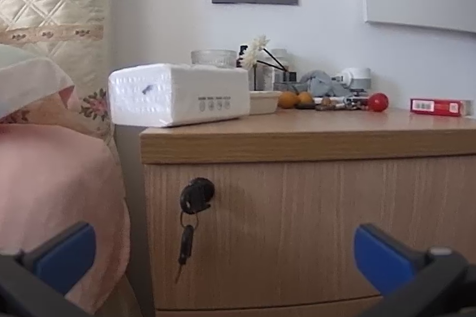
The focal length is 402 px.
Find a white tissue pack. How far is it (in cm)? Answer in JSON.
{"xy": [178, 96], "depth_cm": 35.8}
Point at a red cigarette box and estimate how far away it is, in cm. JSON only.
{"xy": [440, 106], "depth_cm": 49.0}
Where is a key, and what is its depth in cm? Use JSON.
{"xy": [197, 195], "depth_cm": 30.8}
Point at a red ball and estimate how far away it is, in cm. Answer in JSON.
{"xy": [380, 102], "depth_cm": 56.2}
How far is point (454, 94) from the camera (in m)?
0.80
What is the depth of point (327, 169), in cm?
33.2
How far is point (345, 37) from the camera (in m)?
0.77
